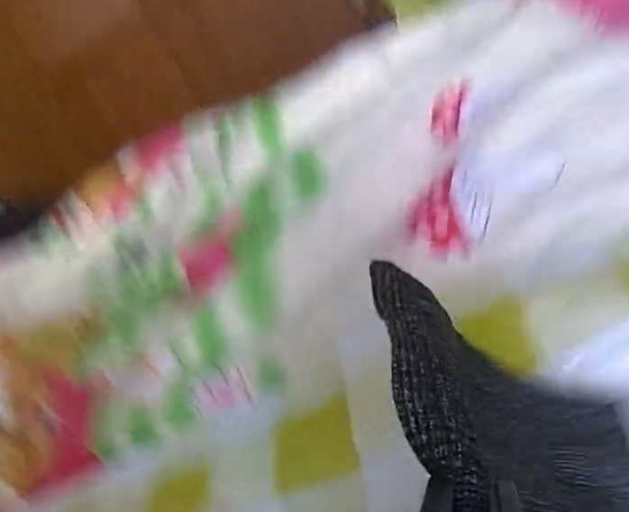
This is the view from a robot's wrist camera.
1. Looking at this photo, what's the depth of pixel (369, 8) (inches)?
It's 75.2 inches away.
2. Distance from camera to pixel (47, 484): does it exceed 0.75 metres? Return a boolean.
False
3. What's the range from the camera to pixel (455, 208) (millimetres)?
489 millimetres from the camera.
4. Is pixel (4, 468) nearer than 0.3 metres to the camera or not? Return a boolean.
False
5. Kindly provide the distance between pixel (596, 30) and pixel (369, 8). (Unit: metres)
Looks like 1.371 metres.
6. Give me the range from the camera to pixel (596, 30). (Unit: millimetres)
Estimated at 638 millimetres.
